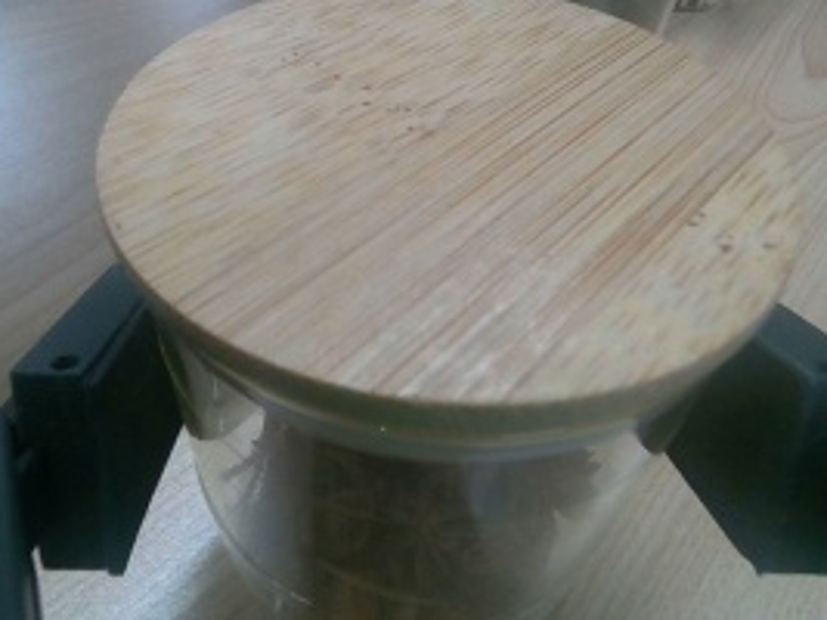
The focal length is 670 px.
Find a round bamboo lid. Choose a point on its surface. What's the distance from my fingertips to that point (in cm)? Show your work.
Where the fingertips would meet: pixel (410, 293), depth ≈ 11.4 cm
Round bamboo lid: pixel (447, 193), depth ≈ 6.8 cm
Forward = object depth - fingertip depth = 6.8 - 11.4 = -4.6 cm
Right of the fingertips ≈ 0.0 cm
Down from the fingertips ≈ -1.3 cm
Distance = √(forward² + right² + down²) = √((-4.6)² + 0.0² + (-1.3)²) = 4.8 cm
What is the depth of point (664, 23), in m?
0.194
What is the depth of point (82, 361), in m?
0.070
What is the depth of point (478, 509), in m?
0.062
